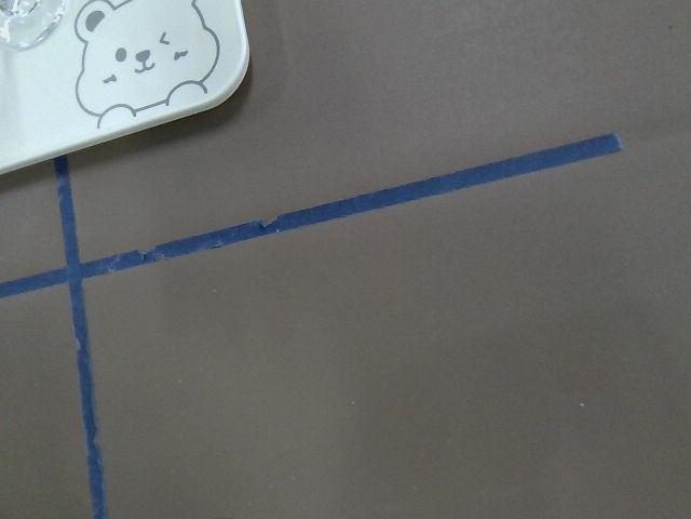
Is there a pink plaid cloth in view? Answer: no
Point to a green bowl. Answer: not in frame
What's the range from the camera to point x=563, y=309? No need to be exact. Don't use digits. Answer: two hundred fifty-one millimetres
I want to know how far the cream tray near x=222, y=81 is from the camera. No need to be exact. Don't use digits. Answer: three hundred one millimetres
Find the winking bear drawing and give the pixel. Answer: x=137, y=55
